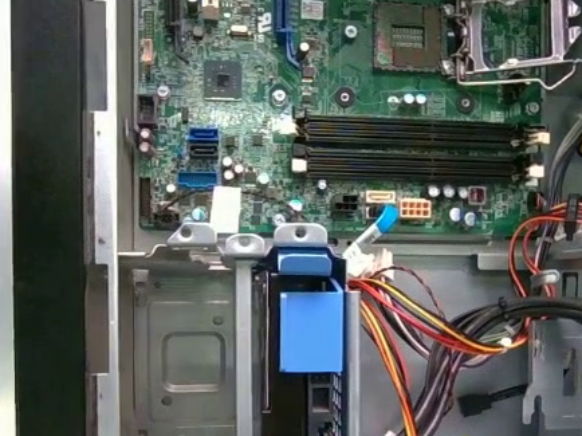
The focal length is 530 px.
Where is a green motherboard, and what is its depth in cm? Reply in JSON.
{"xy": [294, 87], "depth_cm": 31.5}
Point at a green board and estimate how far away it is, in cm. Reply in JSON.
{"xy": [333, 10], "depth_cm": 31.8}
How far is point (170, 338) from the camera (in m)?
0.32
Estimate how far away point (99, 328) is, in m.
0.15
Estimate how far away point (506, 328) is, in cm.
30.0
